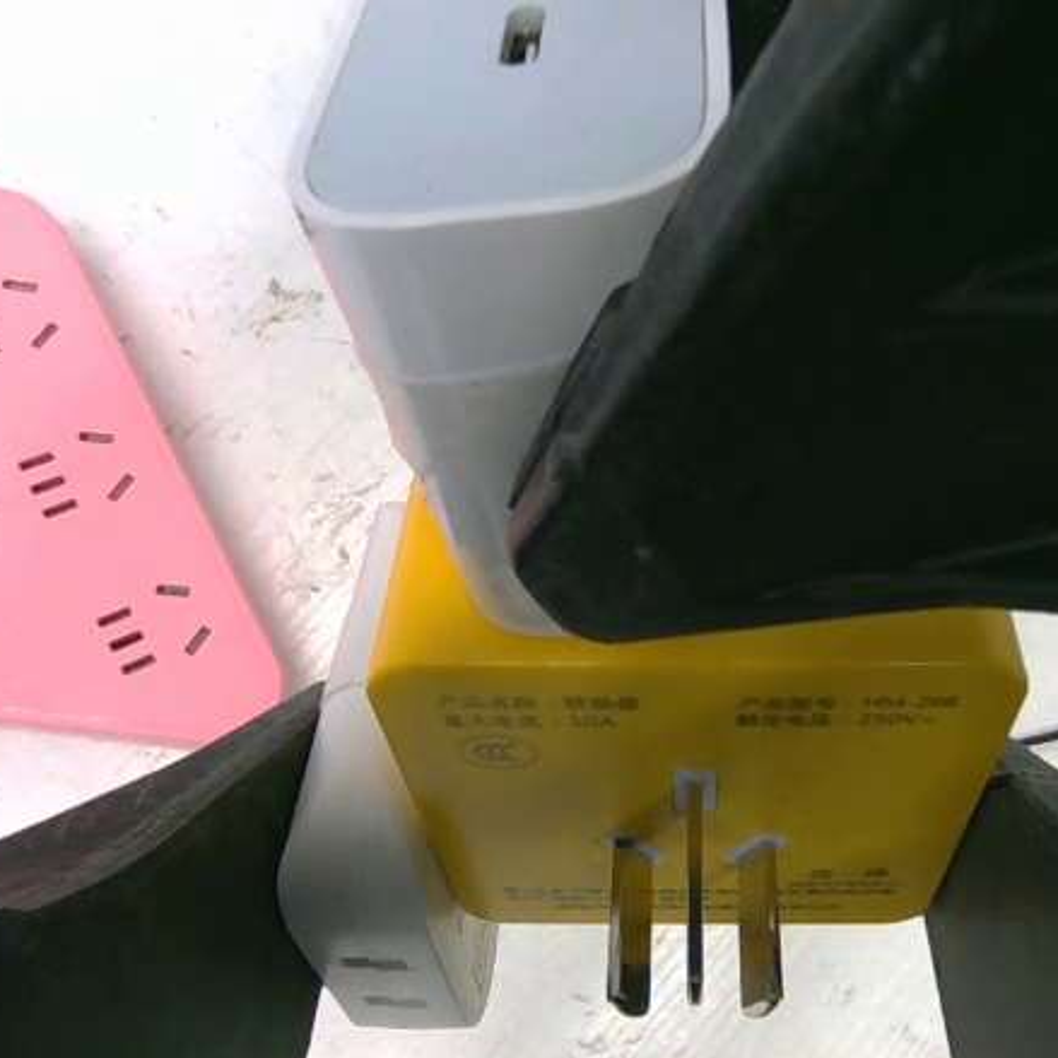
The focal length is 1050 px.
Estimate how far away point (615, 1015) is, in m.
0.294
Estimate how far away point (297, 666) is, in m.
0.286
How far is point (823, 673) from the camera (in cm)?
9.4
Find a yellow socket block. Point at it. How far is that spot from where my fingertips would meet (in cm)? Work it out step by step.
Where the fingertips would meet: at (635, 710), depth ≈ 14.9 cm
Yellow socket block: at (844, 716), depth ≈ 9.9 cm
Forward = object depth - fingertip depth = 9.9 - 14.9 = -5.0 cm
Right of the fingertips ≈ 2.1 cm
Down from the fingertips ≈ -0.5 cm
Distance = √(forward² + right² + down²) = √((-5.0)² + 2.1² + (-0.5)²) = 5.4 cm
